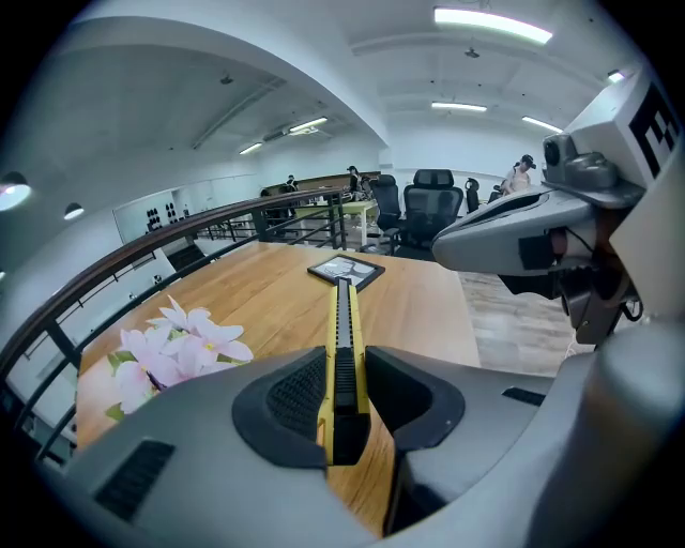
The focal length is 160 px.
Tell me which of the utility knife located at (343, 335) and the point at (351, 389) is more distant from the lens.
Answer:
utility knife located at (343, 335)
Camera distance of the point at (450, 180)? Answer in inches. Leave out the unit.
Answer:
44.6
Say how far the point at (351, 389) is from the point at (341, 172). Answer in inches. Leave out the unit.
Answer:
221.3
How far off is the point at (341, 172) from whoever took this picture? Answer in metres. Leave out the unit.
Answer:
4.673
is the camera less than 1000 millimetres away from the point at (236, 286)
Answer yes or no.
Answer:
Yes.
